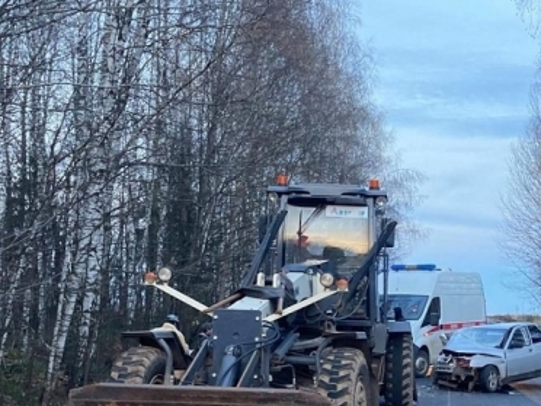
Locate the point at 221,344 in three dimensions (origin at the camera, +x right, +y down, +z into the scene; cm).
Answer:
(-49, 140, 1027)

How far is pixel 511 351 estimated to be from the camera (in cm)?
2146

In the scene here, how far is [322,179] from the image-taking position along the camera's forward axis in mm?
30183

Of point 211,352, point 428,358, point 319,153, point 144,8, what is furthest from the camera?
point 319,153

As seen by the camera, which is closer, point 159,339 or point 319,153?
point 159,339

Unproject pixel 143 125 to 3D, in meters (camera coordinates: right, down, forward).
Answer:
(-1.52, -0.92, 12.24)

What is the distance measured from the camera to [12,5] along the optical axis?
7213mm

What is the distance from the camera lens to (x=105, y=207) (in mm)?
14901

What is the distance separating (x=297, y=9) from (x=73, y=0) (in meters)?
15.6

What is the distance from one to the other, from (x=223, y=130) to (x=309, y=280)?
8.97 metres

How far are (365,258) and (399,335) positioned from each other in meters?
2.76

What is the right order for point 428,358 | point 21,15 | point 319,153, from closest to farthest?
point 21,15, point 428,358, point 319,153

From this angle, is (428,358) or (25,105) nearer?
(25,105)

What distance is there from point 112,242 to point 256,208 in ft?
24.7

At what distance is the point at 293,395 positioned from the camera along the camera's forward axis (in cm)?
853

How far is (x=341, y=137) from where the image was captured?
3344cm

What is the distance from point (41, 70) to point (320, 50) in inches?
900

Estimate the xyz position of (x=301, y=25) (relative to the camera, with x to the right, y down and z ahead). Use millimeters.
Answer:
(764, -4336, 25090)

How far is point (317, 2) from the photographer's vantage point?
28219 mm

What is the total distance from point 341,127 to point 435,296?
30.3 feet

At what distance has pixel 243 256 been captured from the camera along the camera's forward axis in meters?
22.1

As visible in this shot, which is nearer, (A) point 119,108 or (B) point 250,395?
(B) point 250,395

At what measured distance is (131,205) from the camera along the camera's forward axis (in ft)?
48.6
